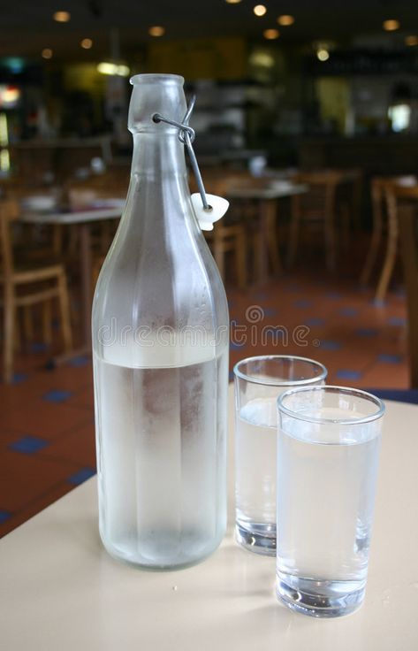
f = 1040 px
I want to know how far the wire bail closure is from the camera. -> 64.5 cm
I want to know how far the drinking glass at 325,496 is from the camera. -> 61.0 cm
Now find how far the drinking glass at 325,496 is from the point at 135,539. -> 13.1 cm
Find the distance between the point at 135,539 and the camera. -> 66.2 cm
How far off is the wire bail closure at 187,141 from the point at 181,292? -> 9.4 cm
